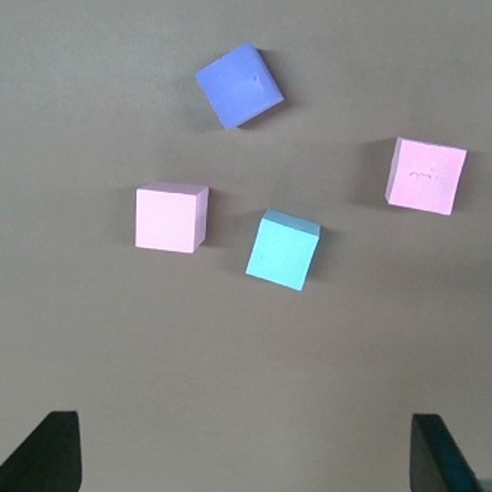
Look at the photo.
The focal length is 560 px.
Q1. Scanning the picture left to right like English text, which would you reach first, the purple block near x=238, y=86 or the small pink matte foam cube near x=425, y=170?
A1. the purple block

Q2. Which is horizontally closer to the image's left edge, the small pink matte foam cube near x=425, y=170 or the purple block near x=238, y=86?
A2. the purple block

